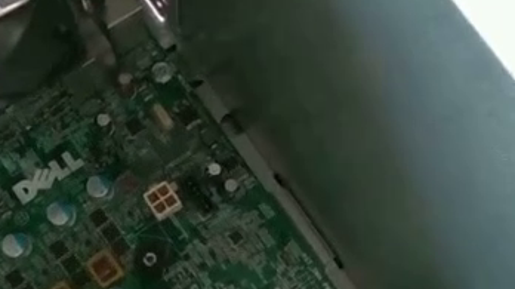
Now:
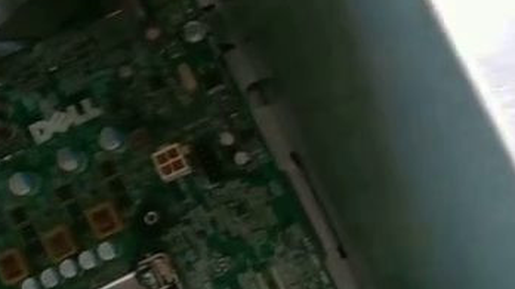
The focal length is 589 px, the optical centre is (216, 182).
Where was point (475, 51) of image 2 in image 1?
[487, 18]
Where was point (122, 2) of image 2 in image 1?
[93, 50]
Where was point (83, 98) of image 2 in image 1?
[63, 152]
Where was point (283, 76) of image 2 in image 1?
[260, 98]
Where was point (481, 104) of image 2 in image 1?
[501, 64]
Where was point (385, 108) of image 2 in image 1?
[389, 98]
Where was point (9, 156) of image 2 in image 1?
out of view
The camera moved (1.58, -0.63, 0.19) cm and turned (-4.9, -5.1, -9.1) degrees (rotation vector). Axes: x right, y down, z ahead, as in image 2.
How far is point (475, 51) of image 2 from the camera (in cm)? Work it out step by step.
Same point in image 1: (487, 18)
Lens distortion: small
Without the rotation = (487, 18) rotated by (4.9, 5.1, 9.1) degrees = (590, 6)
Parallax in x = 590 - 475 = 115 px
Pixels from centre = 590 - 216 = 374 px
Depth = (focal length * move right - pixels from centre * move ahead) / parallax = (589 * 1.58 - 374 * 0.19) / 115 = (930.62 - 71.06) / 115 = 859.56 / 115 = 7.5 cm
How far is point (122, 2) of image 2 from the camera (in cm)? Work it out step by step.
Same point in image 1: (93, 50)
Lens distortion: small
Without the rotation = (93, 50) rotated by (4.9, 5.1, 9.1) degrees = (171, -16)
Parallax in x = 171 - 122 = 49 px
Pixels from centre = 171 - 216 = -45 px
Depth = (focal length * move right - pixels from centre * move ahead) / parallax = (589 * 1.58 - (-45) * 0.19) / 49 = (930.62 - (-8.55)) / 49 = 939.17 / 49 = 19.2 cm
